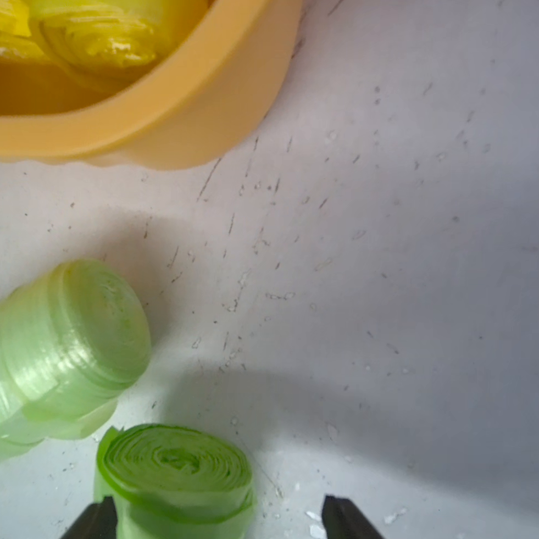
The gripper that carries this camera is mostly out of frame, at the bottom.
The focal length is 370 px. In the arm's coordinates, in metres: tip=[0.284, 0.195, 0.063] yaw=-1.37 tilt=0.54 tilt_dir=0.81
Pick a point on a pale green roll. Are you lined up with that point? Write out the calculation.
Pale green roll: at (26, 378)
Going straight down, the gripper lands at: (259, 450)
Gap right in the image: about -0.063 m
Gap up in the image: about 0.030 m
Image right, in the arm's axes = (cos(yaw), sin(yaw)) = (cos(-1.37), sin(-1.37)) = (0.199, -0.980)
Image up, in the arm's axes = (-sin(yaw), cos(yaw)) = (0.980, 0.199)
Move = gap right * image right + gap up * image up = -0.063 * (0.199, -0.980) + 0.030 * (0.980, 0.199) = (0.017, 0.068) m
Target = tip + move = (0.284, 0.195) + (0.017, 0.068) = (0.301, 0.263) m
Distance to move = sqrt(0.017^2 + 0.068^2) = 0.070 m
Lined up (within 0.02 m)? 0.070 >= 0.02, so no
